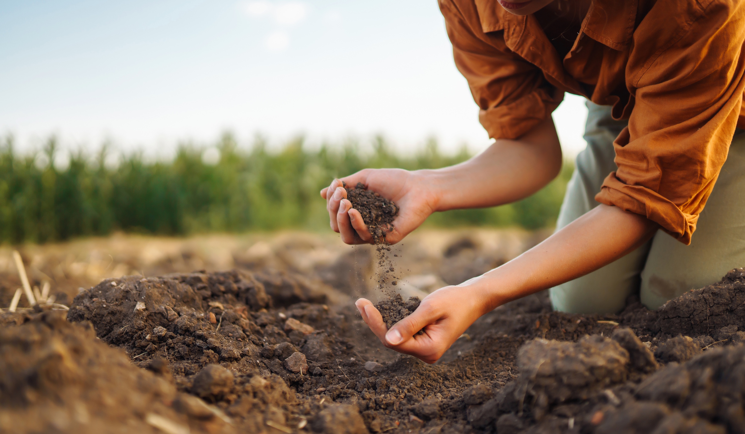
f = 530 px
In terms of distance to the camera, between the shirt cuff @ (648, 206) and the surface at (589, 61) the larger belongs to the surface at (589, 61).
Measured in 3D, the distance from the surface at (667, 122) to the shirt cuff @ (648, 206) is 0.105 m.
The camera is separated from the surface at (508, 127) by 0.893 m.
